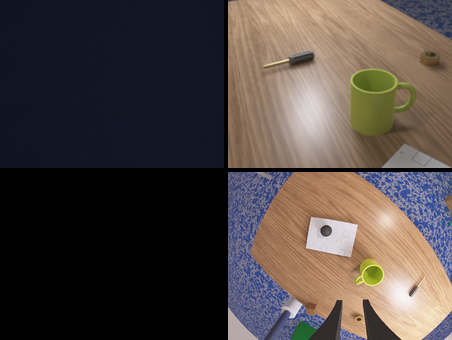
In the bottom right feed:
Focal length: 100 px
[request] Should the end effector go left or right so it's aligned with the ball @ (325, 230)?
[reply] left
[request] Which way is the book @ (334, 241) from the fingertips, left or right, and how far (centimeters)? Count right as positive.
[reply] -6.0
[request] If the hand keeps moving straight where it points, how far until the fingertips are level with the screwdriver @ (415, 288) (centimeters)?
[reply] 26.7
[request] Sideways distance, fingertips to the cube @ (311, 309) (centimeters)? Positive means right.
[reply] -17.9
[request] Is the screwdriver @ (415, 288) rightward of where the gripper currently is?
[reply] yep
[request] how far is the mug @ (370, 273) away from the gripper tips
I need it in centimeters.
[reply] 29.7
